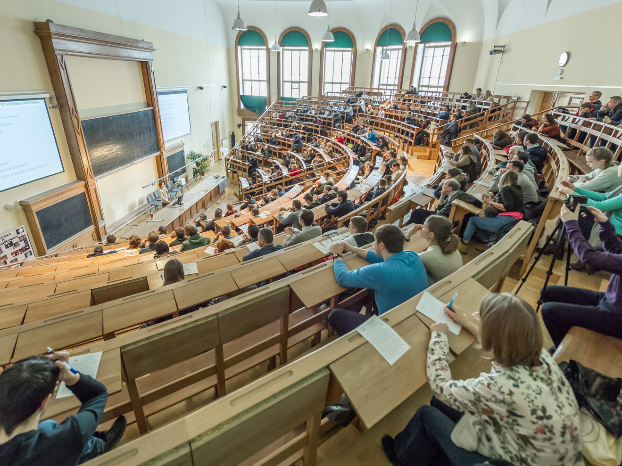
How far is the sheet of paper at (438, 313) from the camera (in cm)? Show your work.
Edge pixels: (419, 301), (461, 327)
Physical span ≈ 27.1 cm
Span in the image = sqrt((461 - 419)^2 + (327 - 301)^2) = 49 px
Focal length ≈ 300 px
Depth = focal length * physical span / span in the image = 300 * 27.1 / 49 = 165.9 cm
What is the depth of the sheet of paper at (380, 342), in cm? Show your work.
Edge pixels: (366, 320), (401, 356)
Physical span ≈ 24.1 cm
Span in the image = sqrt((401 - 366)^2 + (356 - 320)^2) = 50 px
Depth = focal length * physical span / span in the image = 300 * 24.1 / 50 = 144.6 cm
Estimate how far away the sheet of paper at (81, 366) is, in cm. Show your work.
Edge pixels: (101, 351), (56, 398)
Physical span ≈ 31.1 cm
Span in the image = sqrt((101 - 56)^2 + (398 - 351)^2) = 65 px
Depth = focal length * physical span / span in the image = 300 * 31.1 / 65 = 143.5 cm
